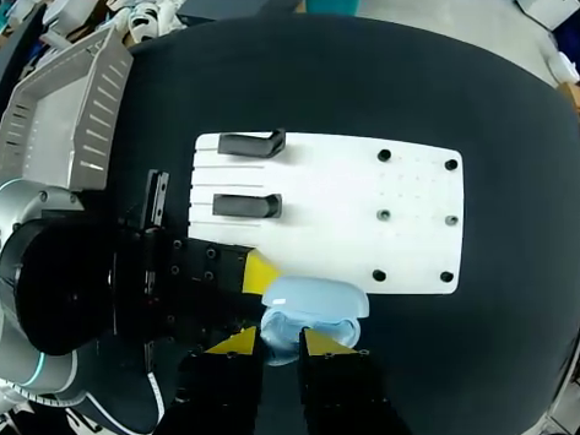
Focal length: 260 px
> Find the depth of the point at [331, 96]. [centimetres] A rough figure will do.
26cm
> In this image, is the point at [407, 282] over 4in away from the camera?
yes
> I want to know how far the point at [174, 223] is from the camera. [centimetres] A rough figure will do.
27cm
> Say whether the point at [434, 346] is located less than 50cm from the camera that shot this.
yes
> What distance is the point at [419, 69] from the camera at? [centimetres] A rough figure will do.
26cm
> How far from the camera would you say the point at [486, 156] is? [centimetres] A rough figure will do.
25cm
